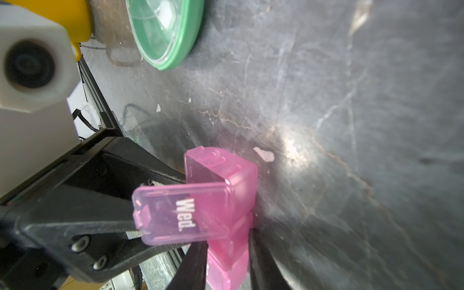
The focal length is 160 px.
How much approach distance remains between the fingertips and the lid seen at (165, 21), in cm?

It's 5.1 cm.

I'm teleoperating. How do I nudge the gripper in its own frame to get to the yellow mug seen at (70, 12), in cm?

Go 21.7 cm to the left, 13.9 cm up and 20.7 cm forward.

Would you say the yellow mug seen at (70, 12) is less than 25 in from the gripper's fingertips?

Yes

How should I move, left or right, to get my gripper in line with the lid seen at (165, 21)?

For the lid seen at (165, 21), it's left.

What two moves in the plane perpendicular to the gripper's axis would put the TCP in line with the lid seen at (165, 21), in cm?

To center the lid seen at (165, 21) on the tool axis, the gripper moves 3.7 cm to the left and 10.5 cm up.

